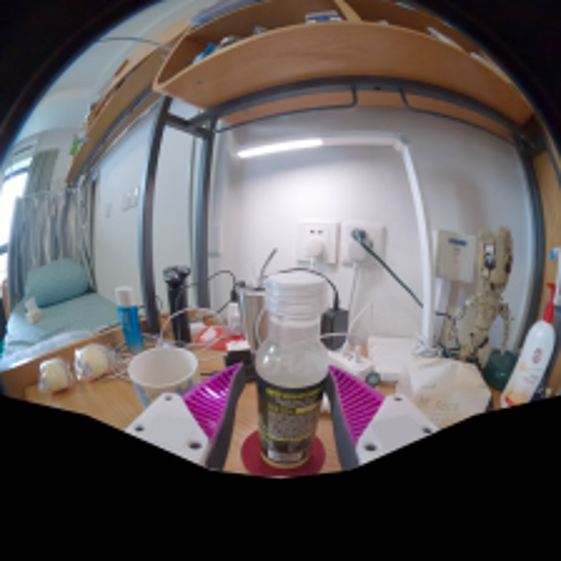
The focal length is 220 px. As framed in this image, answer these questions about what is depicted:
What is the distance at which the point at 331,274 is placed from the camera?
444mm

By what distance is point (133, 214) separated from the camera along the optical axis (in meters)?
0.742

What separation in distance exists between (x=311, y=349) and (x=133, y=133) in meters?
1.260

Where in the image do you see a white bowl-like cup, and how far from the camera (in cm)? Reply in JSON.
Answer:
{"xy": [161, 369], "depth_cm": 22.5}

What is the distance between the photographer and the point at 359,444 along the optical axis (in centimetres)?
6.0

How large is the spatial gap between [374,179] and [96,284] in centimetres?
166.8

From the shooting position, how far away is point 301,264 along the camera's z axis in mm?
469

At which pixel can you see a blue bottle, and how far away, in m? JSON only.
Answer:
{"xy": [128, 319], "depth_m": 0.310}

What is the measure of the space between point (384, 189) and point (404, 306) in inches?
9.40

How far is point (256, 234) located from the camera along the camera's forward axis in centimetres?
50.7

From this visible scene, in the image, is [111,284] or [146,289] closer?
[146,289]

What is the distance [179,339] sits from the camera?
391 mm

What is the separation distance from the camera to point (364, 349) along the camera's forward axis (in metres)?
0.385

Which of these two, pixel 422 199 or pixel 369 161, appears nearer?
pixel 422 199

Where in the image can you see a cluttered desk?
[63,396]

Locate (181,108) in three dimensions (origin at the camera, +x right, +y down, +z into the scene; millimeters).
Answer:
(-383, -651, 566)

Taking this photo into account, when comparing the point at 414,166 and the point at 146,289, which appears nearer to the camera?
the point at 414,166

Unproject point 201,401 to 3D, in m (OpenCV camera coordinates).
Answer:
(-0.040, 0.061, 0.091)

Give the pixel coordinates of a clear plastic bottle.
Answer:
(291,376)

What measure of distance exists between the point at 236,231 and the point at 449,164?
0.527 meters

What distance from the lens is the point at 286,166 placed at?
448 mm
